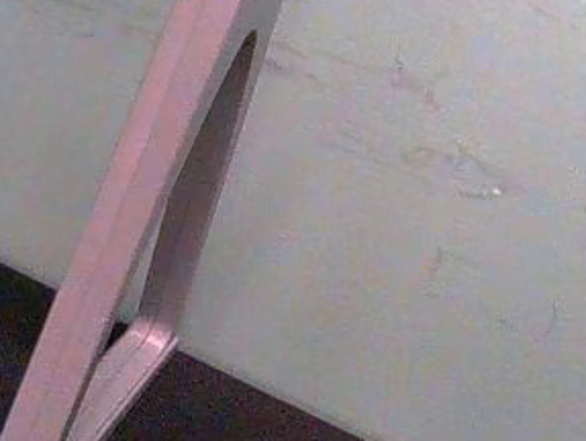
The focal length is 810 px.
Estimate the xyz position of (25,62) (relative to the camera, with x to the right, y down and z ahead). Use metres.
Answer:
(-0.145, -0.085, 0.428)

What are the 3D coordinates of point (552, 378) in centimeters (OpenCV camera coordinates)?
(13.3, 8.2, 42.4)

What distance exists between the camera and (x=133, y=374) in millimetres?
393

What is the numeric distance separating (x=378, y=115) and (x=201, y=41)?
0.512 ft

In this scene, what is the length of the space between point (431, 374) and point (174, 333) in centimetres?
14.0

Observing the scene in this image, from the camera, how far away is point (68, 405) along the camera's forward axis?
0.917ft

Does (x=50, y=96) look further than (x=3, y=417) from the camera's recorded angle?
Yes

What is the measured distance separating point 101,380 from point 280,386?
0.376 feet

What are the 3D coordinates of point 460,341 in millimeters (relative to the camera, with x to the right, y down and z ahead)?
(87, 64, 427)

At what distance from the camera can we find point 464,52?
15.17 inches

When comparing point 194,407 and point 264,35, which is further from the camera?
point 194,407

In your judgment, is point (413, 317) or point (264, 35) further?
point (413, 317)

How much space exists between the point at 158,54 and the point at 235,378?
231mm

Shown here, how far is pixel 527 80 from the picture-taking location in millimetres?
384

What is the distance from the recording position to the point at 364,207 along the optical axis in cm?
41.5

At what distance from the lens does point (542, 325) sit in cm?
41.7

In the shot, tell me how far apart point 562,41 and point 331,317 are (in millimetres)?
176

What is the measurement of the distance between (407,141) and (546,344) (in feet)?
0.41

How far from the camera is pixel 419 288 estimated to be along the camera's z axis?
422 mm

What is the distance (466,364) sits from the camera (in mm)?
430

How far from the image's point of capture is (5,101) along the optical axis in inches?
17.18
